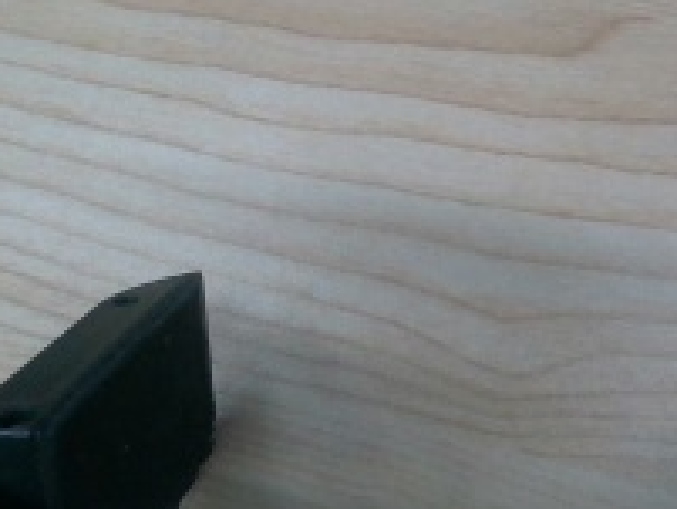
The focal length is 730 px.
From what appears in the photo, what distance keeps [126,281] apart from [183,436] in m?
0.036

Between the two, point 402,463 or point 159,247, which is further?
point 159,247

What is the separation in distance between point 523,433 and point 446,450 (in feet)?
0.036

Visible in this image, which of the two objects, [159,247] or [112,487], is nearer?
[112,487]

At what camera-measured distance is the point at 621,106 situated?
122 mm

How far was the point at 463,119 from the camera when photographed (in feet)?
0.410

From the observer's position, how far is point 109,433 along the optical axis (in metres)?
0.072

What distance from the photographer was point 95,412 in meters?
0.069

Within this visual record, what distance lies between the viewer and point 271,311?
0.113 metres

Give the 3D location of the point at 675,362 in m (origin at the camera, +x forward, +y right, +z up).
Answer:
(0.099, 0.048, -0.015)

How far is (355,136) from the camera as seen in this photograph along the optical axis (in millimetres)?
126

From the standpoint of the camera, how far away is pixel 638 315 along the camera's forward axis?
104 mm

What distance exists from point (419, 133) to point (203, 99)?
3.9cm

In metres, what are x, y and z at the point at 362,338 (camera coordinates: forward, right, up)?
(0.109, 0.004, -0.013)

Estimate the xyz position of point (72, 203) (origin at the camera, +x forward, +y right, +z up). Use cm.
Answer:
(12.6, -4.3, 0.8)

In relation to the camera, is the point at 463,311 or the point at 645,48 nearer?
the point at 463,311

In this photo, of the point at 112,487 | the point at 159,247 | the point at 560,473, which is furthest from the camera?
the point at 159,247

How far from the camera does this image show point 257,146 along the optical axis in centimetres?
12.7

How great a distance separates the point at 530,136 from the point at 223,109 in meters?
0.053

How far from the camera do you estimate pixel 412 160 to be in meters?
0.122

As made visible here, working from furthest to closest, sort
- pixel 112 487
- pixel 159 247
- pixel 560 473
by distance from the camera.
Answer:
pixel 159 247
pixel 560 473
pixel 112 487

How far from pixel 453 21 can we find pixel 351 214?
4.5 centimetres
